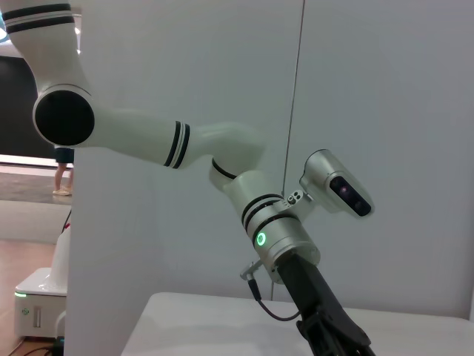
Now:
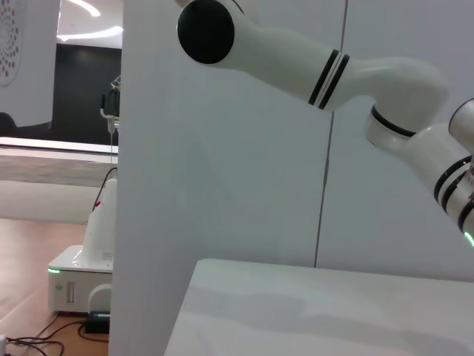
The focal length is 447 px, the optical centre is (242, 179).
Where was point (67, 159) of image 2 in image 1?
[43, 176]
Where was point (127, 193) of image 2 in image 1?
[81, 225]
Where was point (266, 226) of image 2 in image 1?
[222, 258]
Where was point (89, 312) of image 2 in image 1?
[56, 337]
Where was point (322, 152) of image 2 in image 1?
[277, 185]
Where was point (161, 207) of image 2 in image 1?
[116, 239]
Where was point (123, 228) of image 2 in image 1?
[76, 260]
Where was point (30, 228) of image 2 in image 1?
[0, 248]
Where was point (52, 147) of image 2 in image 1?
[28, 164]
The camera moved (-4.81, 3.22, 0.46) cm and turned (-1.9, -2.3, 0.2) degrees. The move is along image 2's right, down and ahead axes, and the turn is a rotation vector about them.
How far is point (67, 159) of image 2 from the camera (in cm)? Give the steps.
Match in image 1: (43, 176)
Lens distortion: small
Without the rotation = (43, 176) rotated by (1.9, 2.3, -0.2) degrees = (64, 162)
Disparity in x = 64 - 67 = -3 px, too small to triangulate
Estimated depth ≈ 676.9 cm
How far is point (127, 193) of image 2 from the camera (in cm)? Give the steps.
Match in image 1: (81, 225)
Lens distortion: small
Without the rotation = (81, 225) rotated by (1.9, 2.3, -0.2) degrees = (102, 210)
Disparity in x = 102 - 127 = -25 px
Pixels from centre = 102 - 242 = -140 px
Depth = (focal length × move right - pixels from centre × move ahead) / disparity = (447 × (-4.81) - (-140) × 0.46) / (-25) = (-2150.07 - (-64.4)) / (-25) = -2085.67 / (-25) = 83.4 cm
